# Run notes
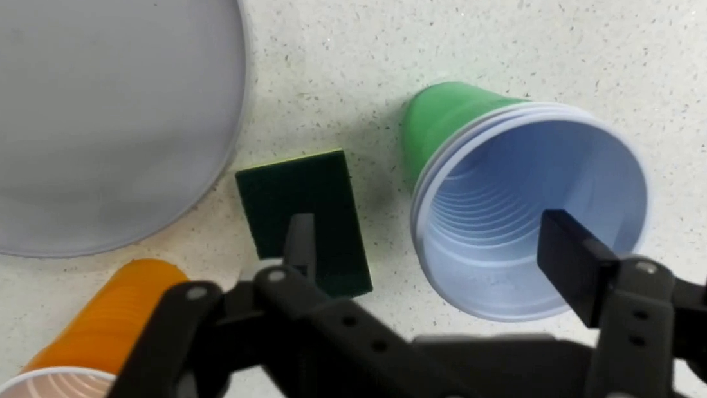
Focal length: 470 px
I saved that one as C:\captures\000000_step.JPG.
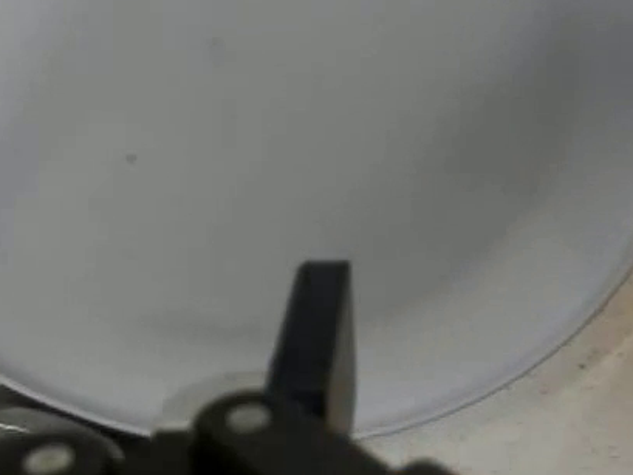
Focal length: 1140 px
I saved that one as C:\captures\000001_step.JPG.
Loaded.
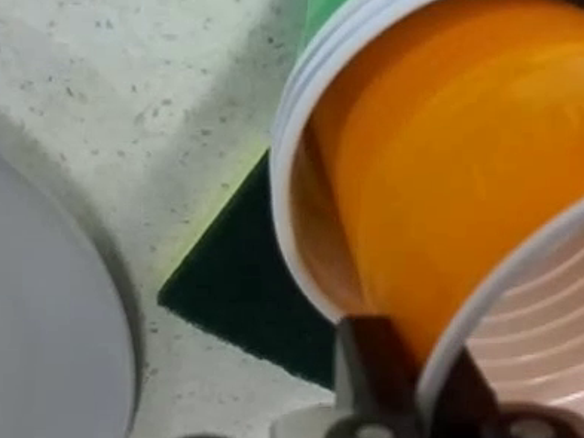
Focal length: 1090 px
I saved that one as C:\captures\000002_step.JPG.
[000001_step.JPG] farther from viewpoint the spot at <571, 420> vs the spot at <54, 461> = spot at <571, 420>
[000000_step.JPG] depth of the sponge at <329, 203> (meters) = 0.305
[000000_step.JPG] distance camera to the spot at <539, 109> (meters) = 0.176
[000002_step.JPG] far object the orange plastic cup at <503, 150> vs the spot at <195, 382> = spot at <195, 382>
